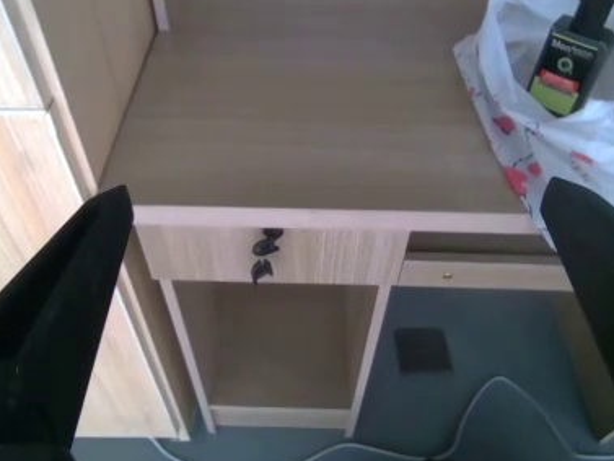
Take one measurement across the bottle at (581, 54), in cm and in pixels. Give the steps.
Physical size: about 5.8 cm
Edges: (548, 38), (602, 65)
Size in pixels = sqrt((602 - 548)^2 + (65 - 38)^2) = 60 px
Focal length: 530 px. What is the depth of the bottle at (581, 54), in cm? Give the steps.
Depth = focal length * physical size / size in pixels = 530 * 5.8 / 60 = 51.2 cm
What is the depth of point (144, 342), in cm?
68.0
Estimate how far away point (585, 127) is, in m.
0.422
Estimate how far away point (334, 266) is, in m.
0.567
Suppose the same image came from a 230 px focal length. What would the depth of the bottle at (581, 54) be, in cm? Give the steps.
Depth = focal length * physical size / size in pixels = 230 * 5.8 / 60 = 22.2 cm
